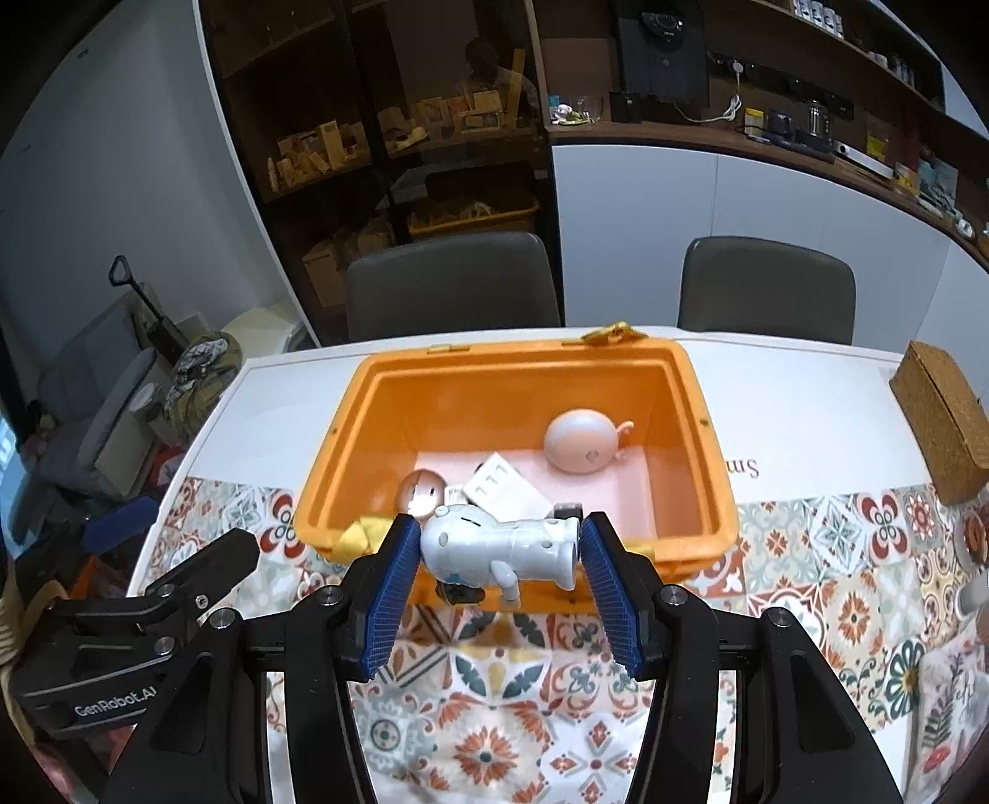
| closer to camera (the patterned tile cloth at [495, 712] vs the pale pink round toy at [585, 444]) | patterned tile cloth |
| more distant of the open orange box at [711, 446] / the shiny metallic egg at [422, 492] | shiny metallic egg |
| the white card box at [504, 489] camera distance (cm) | 34 |
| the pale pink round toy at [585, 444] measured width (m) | 0.07 |
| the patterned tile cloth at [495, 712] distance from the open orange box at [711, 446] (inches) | 11 |
